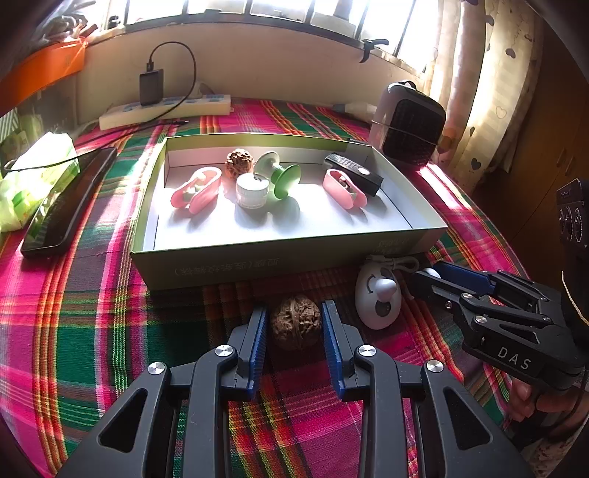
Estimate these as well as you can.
Operator: As the camera sees it, how much left or right, up or down, and forward or back does the pink clip seen at [338, 185] need to travel to get to the white cap seen at [252, 188]?
Robot: Left 7.4 centimeters, down 1.3 centimeters and back 3.5 centimeters
Operator: Pretend the robot grabs the shallow box seen at [238, 243] and brings it to the pink clip. Does the gripper carry it left or right in the frame?
Robot: Right
Operator: Is the width of the white cap seen at [252, 188] larger than 1 centimeter?
Robot: Yes
Operator: The pink clip stays put while the shallow box seen at [238, 243] is moved to it. Is that move closer to the camera or farther from the camera?
Robot: Farther
Operator: On the image's horizontal axis, does the black remote fall left or right of the shallow box seen at [238, 243]?
Robot: Right
Operator: Against the black remote, is the shallow box seen at [238, 243] farther from or nearer to the camera? Reply farther or closer.
Robot: Closer
